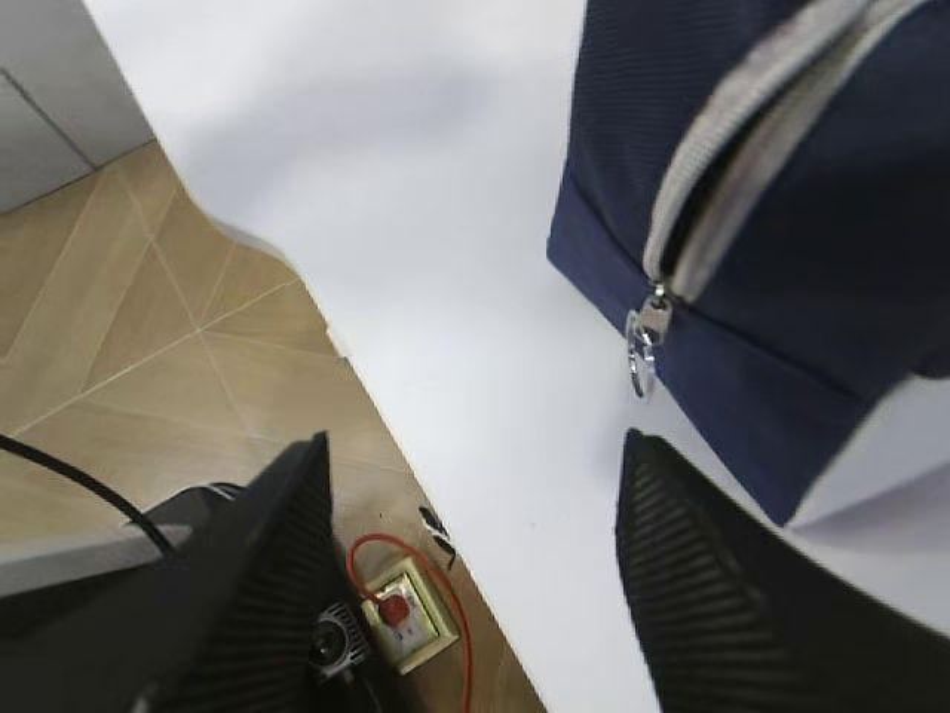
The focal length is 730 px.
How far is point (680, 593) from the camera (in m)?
0.091
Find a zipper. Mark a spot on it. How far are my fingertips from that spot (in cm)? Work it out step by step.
Where the fingertips would meet: pixel (471, 481), depth ≈ 12.1 cm
Zipper: pixel (809, 67), depth ≈ 12.8 cm
Ahead = object depth - fingertip depth = 12.8 - 12.1 = 0.7 cm
Right of the fingertips ≈ 5.9 cm
Down from the fingertips ≈ -7.1 cm
Total distance = √(ahead² + right² + down²) = √(0.7² + 5.9² + (-7.1)²) = 9.3 cm
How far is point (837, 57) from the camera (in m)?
0.125
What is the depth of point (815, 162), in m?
0.132
